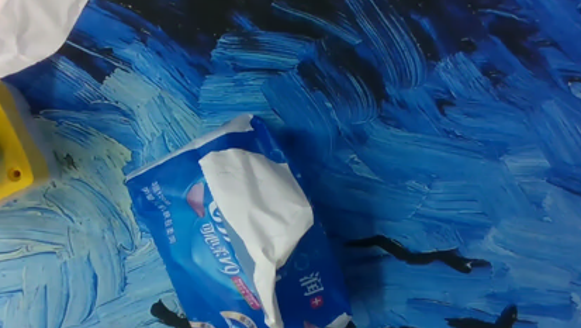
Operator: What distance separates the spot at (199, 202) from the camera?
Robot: Its depth is about 14.5 inches.
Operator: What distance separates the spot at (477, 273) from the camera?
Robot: Its depth is about 17.3 inches.
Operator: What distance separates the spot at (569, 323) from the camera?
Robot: Its depth is about 17.6 inches.
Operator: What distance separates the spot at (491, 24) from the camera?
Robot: Its depth is about 17.3 inches.
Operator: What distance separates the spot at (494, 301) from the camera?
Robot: Its depth is about 17.4 inches.
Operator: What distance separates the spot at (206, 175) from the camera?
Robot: Its depth is about 14.5 inches.
